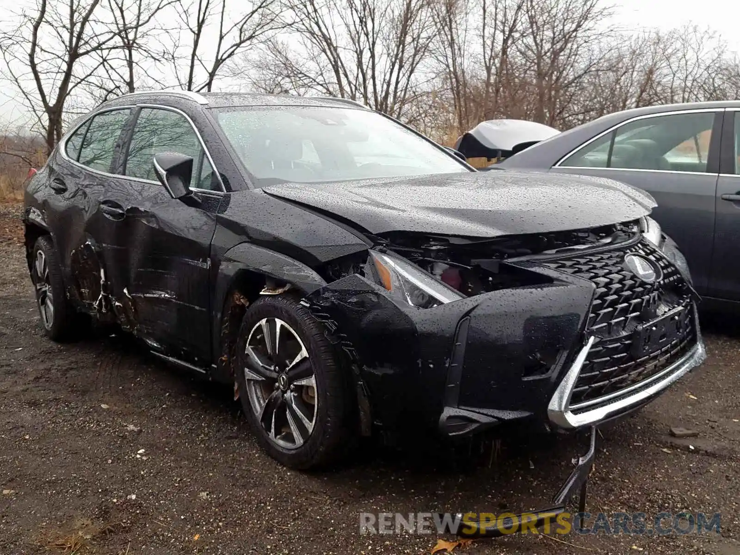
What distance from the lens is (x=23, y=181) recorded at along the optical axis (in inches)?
538

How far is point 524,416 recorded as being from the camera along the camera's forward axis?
216cm

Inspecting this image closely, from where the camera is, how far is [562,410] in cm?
213

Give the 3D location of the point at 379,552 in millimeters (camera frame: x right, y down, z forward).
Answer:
(33, 923, 2211)

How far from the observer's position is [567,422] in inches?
84.4

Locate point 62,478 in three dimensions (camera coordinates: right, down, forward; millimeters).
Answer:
(-1289, 845, 2766)

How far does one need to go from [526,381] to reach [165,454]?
172cm

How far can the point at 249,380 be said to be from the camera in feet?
9.50

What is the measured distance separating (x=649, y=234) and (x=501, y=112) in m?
15.6

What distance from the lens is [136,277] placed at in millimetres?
3512

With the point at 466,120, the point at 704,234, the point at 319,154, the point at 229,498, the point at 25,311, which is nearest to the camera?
the point at 229,498

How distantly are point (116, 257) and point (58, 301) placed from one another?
1.17 meters

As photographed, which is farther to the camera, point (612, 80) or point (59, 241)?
point (612, 80)

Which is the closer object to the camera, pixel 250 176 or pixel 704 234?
pixel 250 176

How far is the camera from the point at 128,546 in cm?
228

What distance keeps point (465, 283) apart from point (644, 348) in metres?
0.71

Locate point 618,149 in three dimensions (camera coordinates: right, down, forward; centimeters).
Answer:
(180, -93, 479)

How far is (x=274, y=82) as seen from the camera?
19000 millimetres

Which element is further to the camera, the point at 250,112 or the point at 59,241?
the point at 59,241

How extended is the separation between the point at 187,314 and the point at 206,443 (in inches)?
24.4

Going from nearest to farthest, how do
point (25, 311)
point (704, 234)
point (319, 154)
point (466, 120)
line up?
point (319, 154) → point (704, 234) → point (25, 311) → point (466, 120)

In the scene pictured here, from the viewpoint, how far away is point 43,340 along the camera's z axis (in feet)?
15.9

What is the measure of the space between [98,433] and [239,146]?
157 cm
